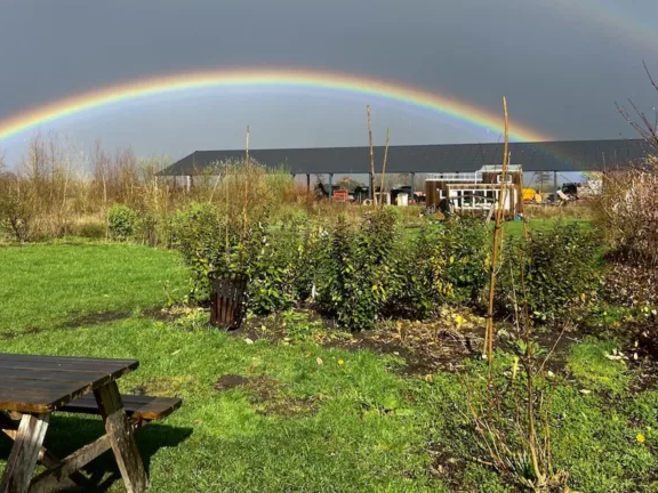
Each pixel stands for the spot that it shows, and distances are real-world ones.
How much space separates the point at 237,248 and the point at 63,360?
383 cm

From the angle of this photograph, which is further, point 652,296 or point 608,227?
point 608,227

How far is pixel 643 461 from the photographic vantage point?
331 cm

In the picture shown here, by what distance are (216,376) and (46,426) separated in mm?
2500

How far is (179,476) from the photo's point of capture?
3.10 meters

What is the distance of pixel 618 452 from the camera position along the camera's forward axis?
341 centimetres

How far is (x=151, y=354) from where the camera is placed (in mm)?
5393

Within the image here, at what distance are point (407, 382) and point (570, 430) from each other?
1.27m

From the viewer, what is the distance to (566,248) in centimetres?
645

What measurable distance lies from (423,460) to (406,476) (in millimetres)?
216

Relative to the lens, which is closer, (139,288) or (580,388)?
(580,388)

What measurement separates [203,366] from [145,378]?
53cm

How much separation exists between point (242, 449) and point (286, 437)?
299 mm

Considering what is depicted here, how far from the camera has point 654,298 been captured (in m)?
7.05

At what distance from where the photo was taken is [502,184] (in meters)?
4.29

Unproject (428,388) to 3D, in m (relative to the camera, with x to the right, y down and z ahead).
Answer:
(0.77, 1.11, 4.45)

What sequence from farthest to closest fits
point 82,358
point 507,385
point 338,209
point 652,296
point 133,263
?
point 338,209, point 133,263, point 652,296, point 507,385, point 82,358

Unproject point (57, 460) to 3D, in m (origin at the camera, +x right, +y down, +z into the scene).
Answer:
(-1.42, 1.12, 2.86)

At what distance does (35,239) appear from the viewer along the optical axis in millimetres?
17270

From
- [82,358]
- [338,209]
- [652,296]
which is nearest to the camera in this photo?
[82,358]

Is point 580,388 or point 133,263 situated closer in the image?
point 580,388

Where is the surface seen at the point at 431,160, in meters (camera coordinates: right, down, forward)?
(8.65, -7.35, 48.74)

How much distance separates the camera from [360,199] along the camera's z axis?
41047mm
